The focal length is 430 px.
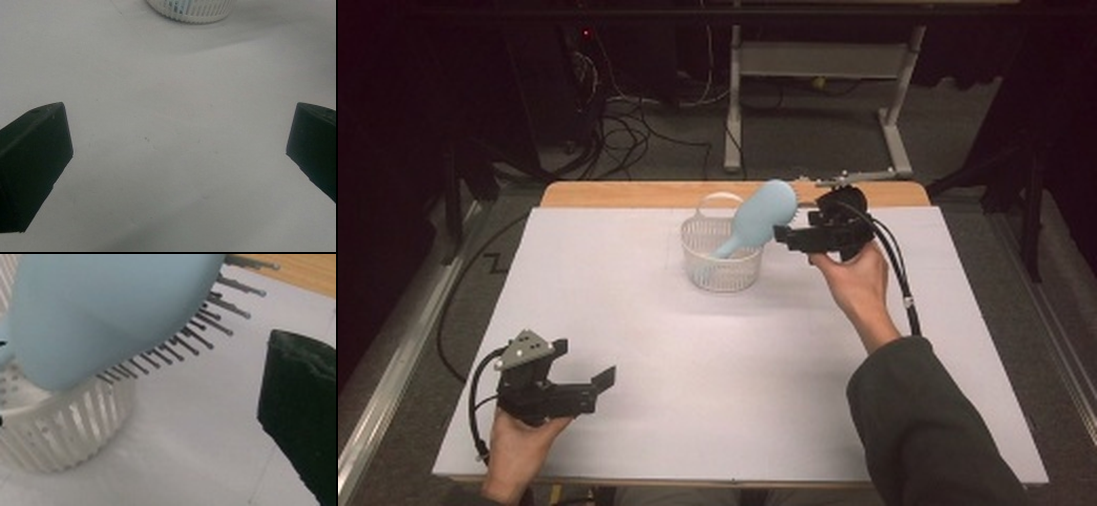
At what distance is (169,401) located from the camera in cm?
26.6

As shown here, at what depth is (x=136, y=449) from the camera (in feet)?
0.823

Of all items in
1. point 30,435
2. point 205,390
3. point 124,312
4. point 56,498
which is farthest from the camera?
point 205,390

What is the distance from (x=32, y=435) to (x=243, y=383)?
139 mm

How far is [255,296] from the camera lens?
0.308m

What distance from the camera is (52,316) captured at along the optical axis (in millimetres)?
138

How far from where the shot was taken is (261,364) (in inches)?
11.02

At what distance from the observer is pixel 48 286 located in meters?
0.137

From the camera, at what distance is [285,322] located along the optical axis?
0.296 m

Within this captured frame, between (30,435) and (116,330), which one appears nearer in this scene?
(116,330)

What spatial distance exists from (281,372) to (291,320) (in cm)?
20.9

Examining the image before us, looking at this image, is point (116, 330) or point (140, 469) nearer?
point (116, 330)

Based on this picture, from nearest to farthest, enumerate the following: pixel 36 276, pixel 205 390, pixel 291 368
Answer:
pixel 291 368, pixel 36 276, pixel 205 390

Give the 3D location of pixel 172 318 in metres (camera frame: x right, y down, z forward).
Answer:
(0.001, -0.016, 0.111)

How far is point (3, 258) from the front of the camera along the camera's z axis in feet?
0.764

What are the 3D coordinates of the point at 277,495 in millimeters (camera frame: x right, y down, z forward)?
(55, 59, 240)

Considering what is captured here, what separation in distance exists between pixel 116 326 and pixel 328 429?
0.061 m

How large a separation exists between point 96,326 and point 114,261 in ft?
0.069

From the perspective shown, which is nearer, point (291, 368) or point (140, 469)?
point (291, 368)

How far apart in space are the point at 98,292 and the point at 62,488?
15.0 cm

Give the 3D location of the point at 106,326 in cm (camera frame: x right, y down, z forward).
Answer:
(-1.8, -1.6, 12.3)

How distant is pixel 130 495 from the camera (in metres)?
0.237

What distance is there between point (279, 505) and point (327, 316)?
0.130 metres
